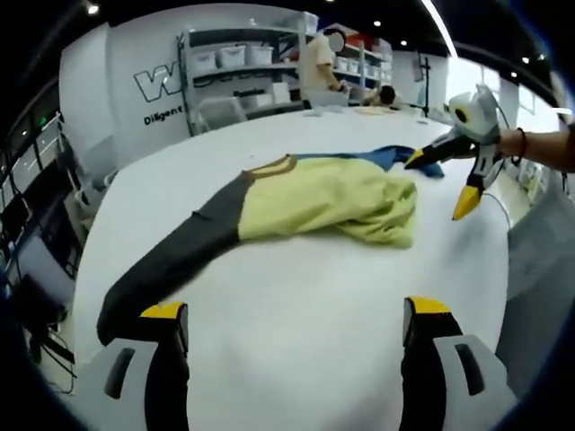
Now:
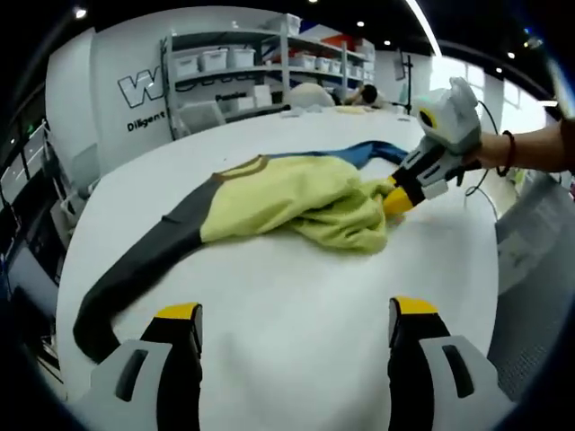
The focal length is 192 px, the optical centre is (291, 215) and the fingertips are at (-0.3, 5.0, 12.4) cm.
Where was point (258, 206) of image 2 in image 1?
[294, 206]
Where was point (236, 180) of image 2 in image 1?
[267, 178]
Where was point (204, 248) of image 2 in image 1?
[242, 245]
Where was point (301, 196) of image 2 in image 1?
[339, 199]
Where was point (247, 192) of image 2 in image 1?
[280, 191]
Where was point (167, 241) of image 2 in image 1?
[202, 238]
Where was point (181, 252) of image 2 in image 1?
[218, 249]
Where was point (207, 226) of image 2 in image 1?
[244, 224]
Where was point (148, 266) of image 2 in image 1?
[183, 261]
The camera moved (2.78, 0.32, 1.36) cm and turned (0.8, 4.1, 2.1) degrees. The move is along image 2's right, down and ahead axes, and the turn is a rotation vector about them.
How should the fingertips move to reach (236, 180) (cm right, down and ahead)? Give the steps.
In image 1: (267, 178)
Lens distortion: too large to triangulate
Depth ≈ 33.7 cm
Right of the camera ≈ -10.1 cm
Down from the camera ≈ -6.4 cm
Offset = (right, down, depth) - fingertips = (-10.1, -6.4, 33.7) - (-0.3, 5.0, 12.4) = (-9.8, -11.4, 21.3) cm
Between the fingers? no
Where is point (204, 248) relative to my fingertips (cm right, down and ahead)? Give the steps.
In image 1: (242, 245)
Lens distortion: too large to triangulate
Depth ≈ 21.2 cm
Right of the camera ≈ -10.6 cm
Down from the camera ≈ 4.0 cm
Offset = (right, down, depth) - fingertips = (-10.6, 4.0, 21.2) - (-0.3, 5.0, 12.4) = (-10.3, -1.0, 8.8) cm
Between the fingers? no
